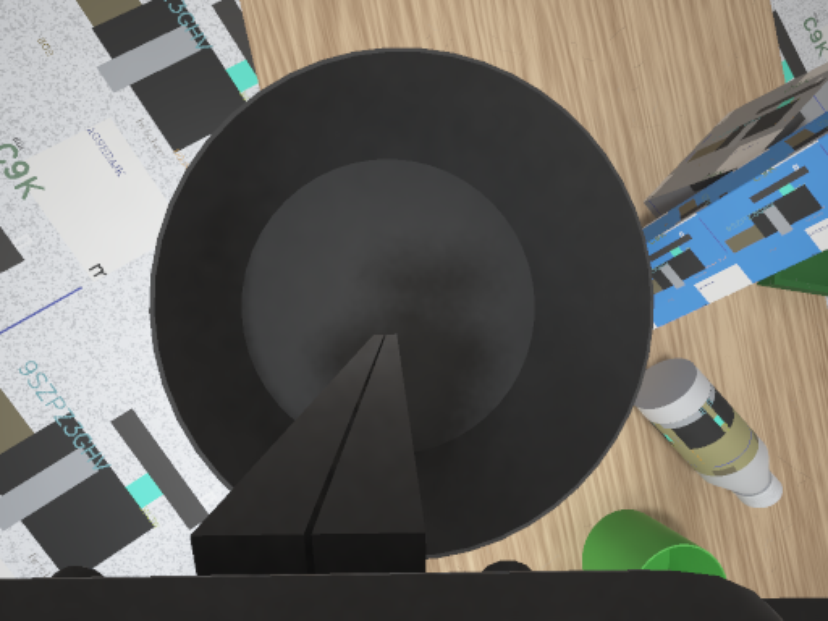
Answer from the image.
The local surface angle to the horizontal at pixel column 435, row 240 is 0°.
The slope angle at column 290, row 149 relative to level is 83°.
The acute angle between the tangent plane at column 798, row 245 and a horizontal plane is 47°.
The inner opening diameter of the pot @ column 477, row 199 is 22.4 cm.
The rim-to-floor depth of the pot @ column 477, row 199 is 10.1 cm.
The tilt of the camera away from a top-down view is 10°.
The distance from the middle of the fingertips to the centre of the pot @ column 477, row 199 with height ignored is 2.8 cm.
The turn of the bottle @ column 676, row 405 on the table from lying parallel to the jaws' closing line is 46°.
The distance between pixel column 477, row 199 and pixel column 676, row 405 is 19.3 cm.
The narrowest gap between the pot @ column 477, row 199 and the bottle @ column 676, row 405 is 7.7 cm.
